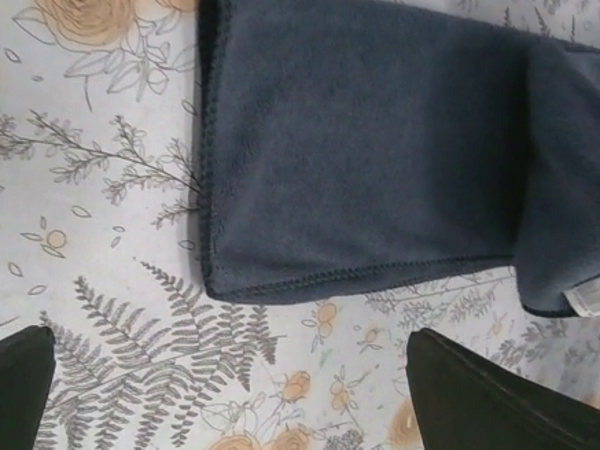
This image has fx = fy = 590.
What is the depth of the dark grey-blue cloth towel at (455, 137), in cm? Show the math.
True span ≈ 14.8 cm
Opposite edges: (450, 274), (461, 18)
Span in pixels = √((461 − 450)² + (274 − 18)²) = 256 px
Distance from the camera = focal length × true span ÷ span in pixels = 590 × 14.8 ÷ 256 = 34.1 cm
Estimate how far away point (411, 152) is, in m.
0.324
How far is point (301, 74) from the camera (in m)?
0.272
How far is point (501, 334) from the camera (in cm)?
43.3
